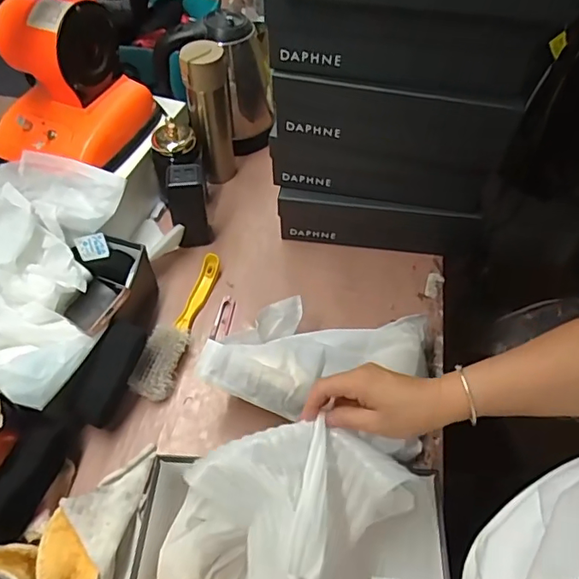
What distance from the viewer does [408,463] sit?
2.092 feet

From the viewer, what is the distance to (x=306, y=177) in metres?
0.758

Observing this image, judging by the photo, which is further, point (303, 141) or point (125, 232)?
point (125, 232)

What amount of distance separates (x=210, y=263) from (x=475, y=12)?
19.06 inches

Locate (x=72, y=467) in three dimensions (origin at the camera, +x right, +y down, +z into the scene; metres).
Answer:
(-0.259, 0.210, 0.632)

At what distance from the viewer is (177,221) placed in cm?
79.7

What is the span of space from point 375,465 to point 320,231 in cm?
42.1

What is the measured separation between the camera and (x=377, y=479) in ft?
1.560

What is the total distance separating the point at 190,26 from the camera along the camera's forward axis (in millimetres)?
807

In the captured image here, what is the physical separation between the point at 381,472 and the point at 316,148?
0.423 m

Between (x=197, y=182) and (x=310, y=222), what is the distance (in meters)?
0.184

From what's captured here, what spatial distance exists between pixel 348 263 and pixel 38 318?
0.455m

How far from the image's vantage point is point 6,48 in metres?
0.718

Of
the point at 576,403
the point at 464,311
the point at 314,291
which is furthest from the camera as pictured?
the point at 464,311

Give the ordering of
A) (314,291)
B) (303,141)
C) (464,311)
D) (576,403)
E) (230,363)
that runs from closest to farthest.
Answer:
1. (576,403)
2. (230,363)
3. (303,141)
4. (314,291)
5. (464,311)

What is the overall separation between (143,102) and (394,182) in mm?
417

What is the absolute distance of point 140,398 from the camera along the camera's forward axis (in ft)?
2.253

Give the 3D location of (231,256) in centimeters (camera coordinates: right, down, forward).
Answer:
(-9.1, -5.4, 81.7)

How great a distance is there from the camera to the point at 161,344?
2.312 feet

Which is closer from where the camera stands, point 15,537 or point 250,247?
point 15,537

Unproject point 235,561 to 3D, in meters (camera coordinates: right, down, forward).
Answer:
(-0.054, 0.271, 0.536)

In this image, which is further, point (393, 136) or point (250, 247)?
point (250, 247)

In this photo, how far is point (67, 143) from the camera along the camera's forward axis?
74.6cm
